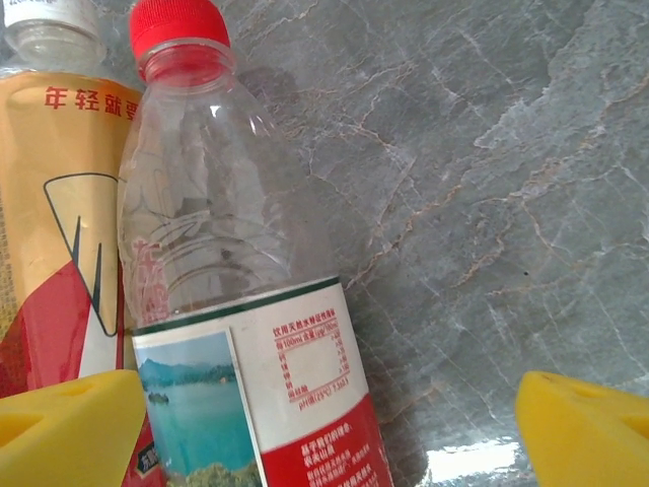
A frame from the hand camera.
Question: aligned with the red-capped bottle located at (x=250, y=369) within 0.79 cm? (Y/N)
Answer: N

